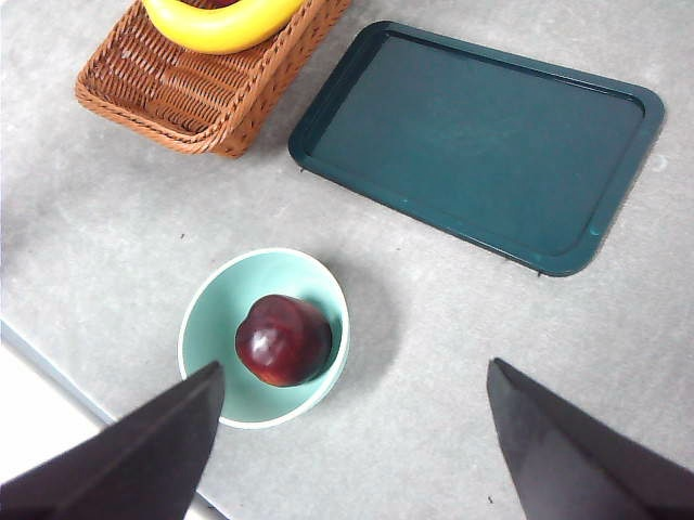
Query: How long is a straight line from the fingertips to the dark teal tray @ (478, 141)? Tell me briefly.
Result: Something like 30.8 cm.
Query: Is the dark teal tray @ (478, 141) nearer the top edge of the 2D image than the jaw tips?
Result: Yes.
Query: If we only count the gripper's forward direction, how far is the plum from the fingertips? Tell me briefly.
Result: About 16.7 cm, forward only.
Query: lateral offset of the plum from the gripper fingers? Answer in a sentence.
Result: It's 4.6 cm left.
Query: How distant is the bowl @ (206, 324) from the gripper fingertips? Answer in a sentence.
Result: Distance is 24.4 cm.
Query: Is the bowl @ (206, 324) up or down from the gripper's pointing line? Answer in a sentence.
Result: Go down.
